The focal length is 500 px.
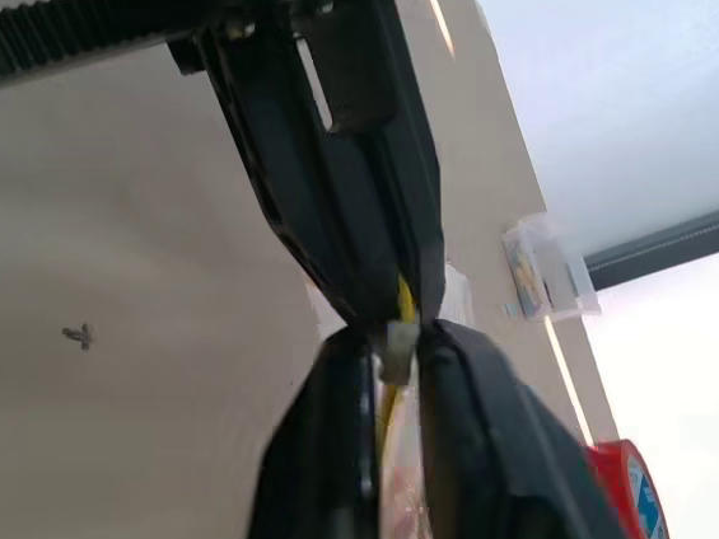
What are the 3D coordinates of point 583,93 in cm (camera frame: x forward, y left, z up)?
(85.0, -37.7, 29.6)

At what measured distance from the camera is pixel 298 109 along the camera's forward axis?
0.292ft

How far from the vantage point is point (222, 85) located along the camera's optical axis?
0.291ft

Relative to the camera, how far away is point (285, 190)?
90 millimetres

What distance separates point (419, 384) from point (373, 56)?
59 millimetres

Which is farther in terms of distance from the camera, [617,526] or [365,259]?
[365,259]

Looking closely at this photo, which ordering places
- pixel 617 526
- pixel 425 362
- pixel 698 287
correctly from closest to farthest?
pixel 617 526 < pixel 425 362 < pixel 698 287

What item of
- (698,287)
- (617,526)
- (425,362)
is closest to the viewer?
(617,526)

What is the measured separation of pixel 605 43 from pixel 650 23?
0.209 feet

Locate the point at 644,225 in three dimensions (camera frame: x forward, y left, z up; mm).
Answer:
(908, -515, 79)

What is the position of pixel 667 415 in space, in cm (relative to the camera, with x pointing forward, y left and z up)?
(74.7, -46.3, -21.9)

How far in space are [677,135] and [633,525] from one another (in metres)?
0.675

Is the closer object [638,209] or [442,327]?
[442,327]

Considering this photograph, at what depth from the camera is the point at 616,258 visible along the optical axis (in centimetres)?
82.6

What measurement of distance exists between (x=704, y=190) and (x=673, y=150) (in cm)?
8.5

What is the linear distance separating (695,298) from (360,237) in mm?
842

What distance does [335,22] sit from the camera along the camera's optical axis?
0.305 ft

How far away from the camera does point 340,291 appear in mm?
96

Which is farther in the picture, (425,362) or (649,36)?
(649,36)

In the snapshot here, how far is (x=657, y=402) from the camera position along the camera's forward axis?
0.761m

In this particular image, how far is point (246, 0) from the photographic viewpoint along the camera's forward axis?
8.2 centimetres

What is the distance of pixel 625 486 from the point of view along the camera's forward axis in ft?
1.328

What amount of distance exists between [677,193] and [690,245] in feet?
0.440
